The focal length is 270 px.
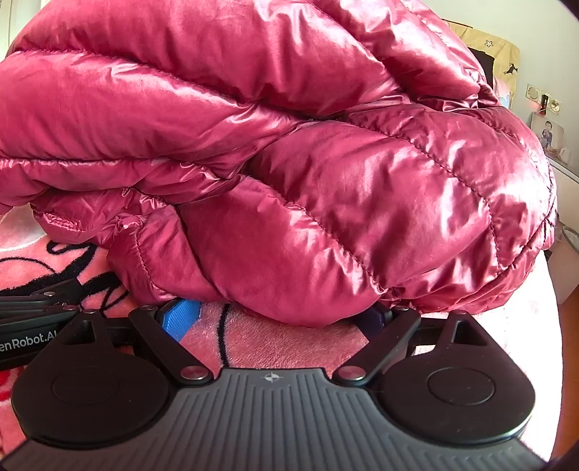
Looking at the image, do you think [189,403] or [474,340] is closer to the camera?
[189,403]

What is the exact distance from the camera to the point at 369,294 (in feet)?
0.358

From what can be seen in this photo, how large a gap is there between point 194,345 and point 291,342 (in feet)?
0.169

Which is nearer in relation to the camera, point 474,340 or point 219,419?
point 219,419

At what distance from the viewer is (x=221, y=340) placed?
0.133 meters

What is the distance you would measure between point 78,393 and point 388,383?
7.2cm

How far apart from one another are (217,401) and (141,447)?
0.020 meters

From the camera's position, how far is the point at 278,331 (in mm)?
138

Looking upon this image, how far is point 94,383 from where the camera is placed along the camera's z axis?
45mm

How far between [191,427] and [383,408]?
1.54 inches

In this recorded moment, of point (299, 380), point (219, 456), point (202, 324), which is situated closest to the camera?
point (219, 456)

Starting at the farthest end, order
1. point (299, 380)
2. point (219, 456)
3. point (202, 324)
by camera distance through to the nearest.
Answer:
point (202, 324) → point (299, 380) → point (219, 456)

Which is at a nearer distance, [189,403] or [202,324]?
[189,403]

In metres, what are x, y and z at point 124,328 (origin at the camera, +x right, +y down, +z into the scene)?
(-0.056, 0.032, 0.079)

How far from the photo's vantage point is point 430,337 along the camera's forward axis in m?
0.083

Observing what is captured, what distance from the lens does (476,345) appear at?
6.6 cm

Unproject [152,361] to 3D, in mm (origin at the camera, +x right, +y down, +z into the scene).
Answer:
(-38, 36, 67)

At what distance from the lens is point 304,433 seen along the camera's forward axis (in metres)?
0.041

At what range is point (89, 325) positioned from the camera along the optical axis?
7.3 cm

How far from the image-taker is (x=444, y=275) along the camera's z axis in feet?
0.367

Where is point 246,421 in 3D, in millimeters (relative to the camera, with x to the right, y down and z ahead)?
(-7, 36, 43)

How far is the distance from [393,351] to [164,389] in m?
0.061

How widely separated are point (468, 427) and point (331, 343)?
102 millimetres
